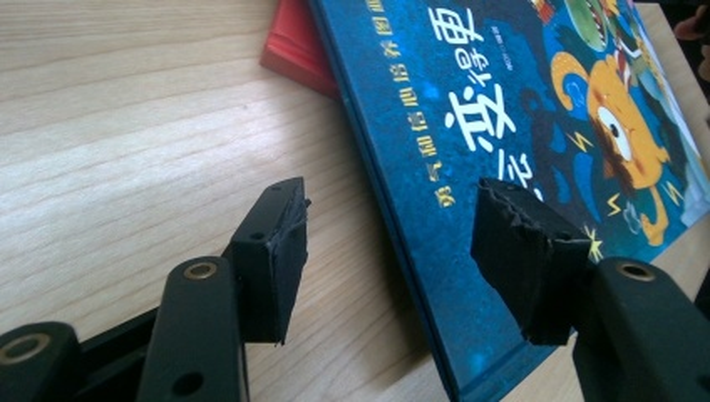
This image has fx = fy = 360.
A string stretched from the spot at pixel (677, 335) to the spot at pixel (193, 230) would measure 4.4 in.
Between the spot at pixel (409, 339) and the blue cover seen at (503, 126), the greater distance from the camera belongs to the blue cover seen at (503, 126).
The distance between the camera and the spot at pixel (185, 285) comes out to 2.5 in.
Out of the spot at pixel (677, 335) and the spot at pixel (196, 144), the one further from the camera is the spot at pixel (196, 144).
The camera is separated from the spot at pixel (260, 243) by 2.7 in.
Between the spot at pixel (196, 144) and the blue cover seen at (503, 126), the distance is 5.1 in.
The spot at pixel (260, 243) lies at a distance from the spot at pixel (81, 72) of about 3.4 in.
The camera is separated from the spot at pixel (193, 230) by 4.3 in.
